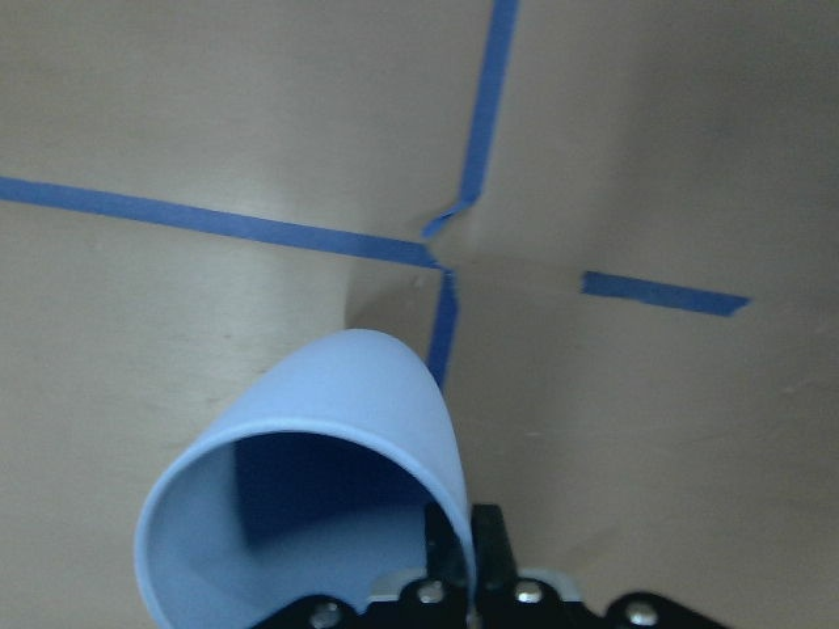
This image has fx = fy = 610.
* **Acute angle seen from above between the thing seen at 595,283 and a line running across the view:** 9°
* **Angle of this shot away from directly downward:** 14°
